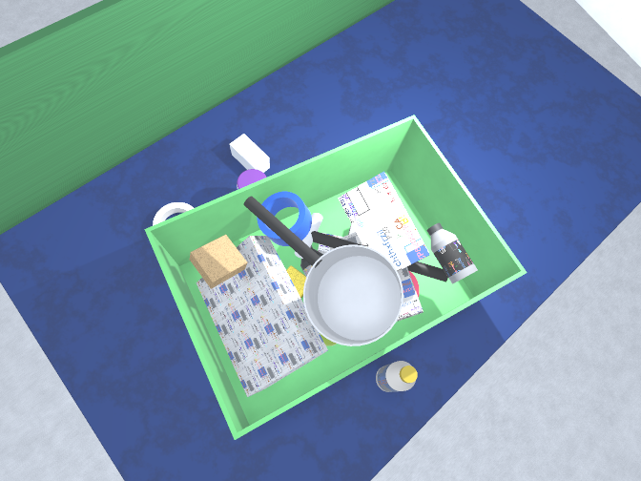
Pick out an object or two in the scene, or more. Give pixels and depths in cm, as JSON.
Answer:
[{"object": "box", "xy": [262, 319], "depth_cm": 81.6}, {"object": "pot", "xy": [343, 287], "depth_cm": 79.9}]

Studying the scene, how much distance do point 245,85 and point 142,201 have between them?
0.45m

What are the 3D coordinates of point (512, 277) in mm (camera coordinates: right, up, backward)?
(363, -69, -785)

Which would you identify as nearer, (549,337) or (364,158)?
(364,158)

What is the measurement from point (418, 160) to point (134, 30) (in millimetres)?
654

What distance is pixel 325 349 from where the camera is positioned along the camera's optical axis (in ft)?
2.63

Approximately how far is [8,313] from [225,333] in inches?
58.68

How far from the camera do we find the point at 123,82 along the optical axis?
0.91m

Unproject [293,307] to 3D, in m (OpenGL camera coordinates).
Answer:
(-0.052, -0.129, -0.802)

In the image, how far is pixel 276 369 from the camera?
0.80 meters

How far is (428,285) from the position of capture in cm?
99.5

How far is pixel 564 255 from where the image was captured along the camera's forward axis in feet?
3.45

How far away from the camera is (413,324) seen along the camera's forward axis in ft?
3.15

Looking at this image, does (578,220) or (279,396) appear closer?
(279,396)

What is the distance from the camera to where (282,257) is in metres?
1.00

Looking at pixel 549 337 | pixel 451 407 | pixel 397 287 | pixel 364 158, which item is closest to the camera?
pixel 397 287

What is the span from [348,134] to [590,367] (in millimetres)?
1636

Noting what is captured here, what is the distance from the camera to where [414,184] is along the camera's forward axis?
1.02 metres
